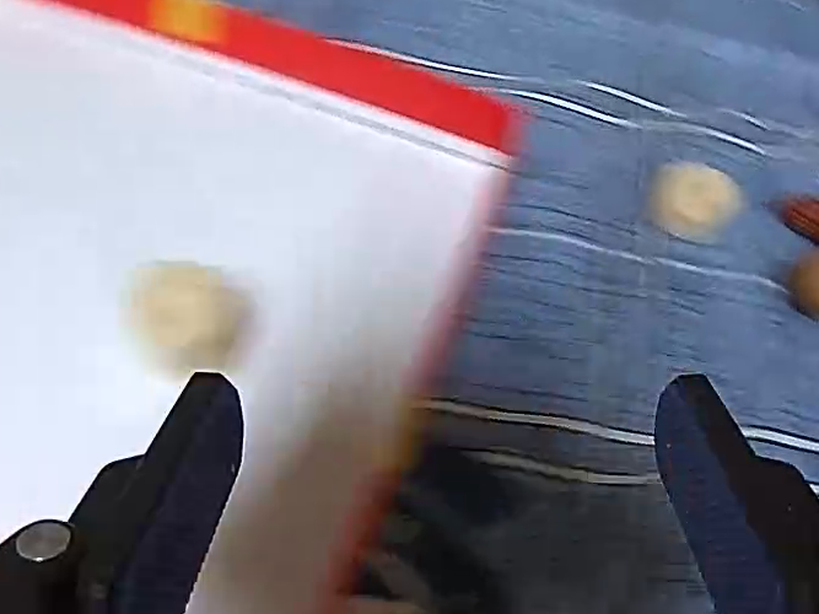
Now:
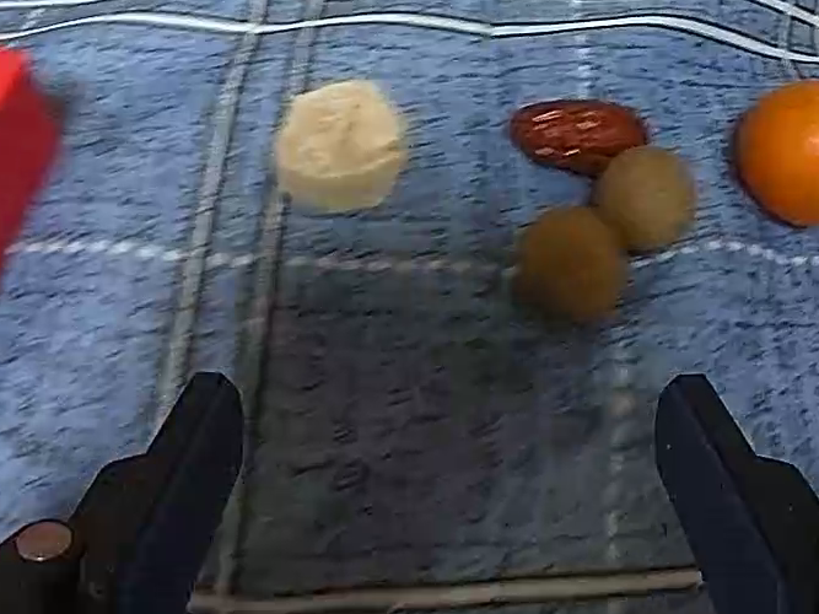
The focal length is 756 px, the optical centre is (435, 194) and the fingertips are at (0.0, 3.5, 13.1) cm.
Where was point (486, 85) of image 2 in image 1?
[759, 180]
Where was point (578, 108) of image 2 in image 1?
[818, 202]
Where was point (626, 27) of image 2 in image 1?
out of view
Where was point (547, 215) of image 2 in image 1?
[810, 255]
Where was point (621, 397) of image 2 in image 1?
out of view
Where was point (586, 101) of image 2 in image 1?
out of view
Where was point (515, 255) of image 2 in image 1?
[784, 278]
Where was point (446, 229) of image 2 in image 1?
[745, 258]
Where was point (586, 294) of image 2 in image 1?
out of view
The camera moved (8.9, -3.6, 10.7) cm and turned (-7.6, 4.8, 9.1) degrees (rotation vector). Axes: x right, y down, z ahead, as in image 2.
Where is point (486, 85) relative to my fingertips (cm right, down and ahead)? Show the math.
In image 1: (759, 180)
Lens distortion: too large to triangulate
Depth ≈ 18.4 cm
Right of the camera = (x - centre x) × depth / focal length = (486 - 435) × 18.4 / 756 = 1.2 cm
Down from the camera = (y - centre y) × depth / focal length = (85 - 194) × 18.4 / 756 = -2.7 cm
Offset = (right, down, depth) - fingertips = (1.2, -2.7, 18.4) - (0.0, 3.5, 13.1) = (1.2, -6.2, 5.3) cm
Is that point where the fingertips would close? no
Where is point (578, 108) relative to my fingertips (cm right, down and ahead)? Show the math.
In image 1: (818, 202)
Lens distortion: too large to triangulate
Depth ≈ 16.8 cm
Right of the camera = (x - centre x) × depth / focal length = (578 - 435) × 16.8 / 756 = 3.2 cm
Down from the camera = (y - centre y) × depth / focal length = (108 - 194) × 16.8 / 756 = -1.9 cm
Offset = (right, down, depth) - fingertips = (3.2, -1.9, 16.8) - (0.0, 3.5, 13.1) = (3.2, -5.4, 3.7) cm
Is that point where the fingertips would close? no
